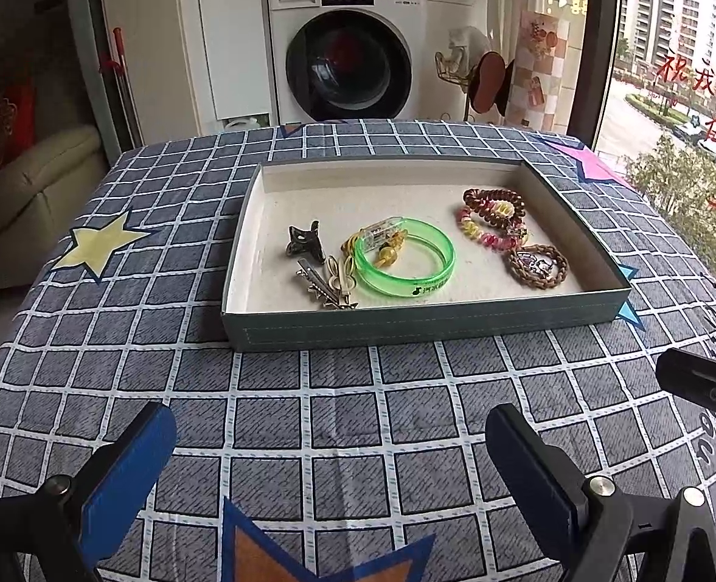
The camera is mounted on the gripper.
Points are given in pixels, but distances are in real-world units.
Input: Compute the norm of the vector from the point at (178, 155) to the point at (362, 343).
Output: 415 mm.
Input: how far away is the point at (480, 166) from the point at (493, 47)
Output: 1260 mm.
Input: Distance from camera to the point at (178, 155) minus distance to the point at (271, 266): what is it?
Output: 179 mm.
